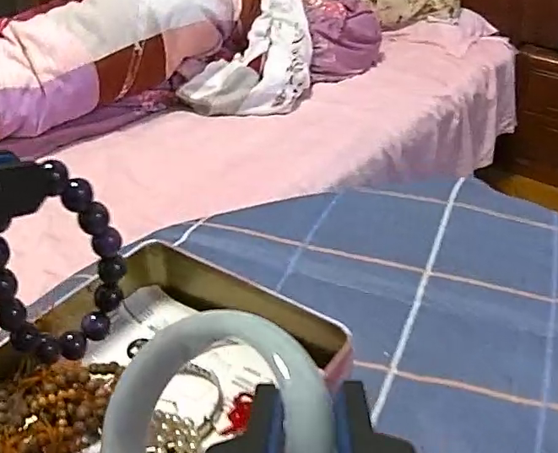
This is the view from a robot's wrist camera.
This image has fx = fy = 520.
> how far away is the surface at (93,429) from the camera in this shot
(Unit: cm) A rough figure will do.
Looks like 24 centimetres.
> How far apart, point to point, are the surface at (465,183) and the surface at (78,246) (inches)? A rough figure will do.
I get 20 inches.
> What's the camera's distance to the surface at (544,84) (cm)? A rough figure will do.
Roughly 149 centimetres.
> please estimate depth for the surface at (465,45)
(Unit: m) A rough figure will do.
The depth is 1.48 metres.
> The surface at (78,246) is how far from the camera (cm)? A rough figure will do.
I'd estimate 67 centimetres.
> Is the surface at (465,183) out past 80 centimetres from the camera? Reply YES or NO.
NO
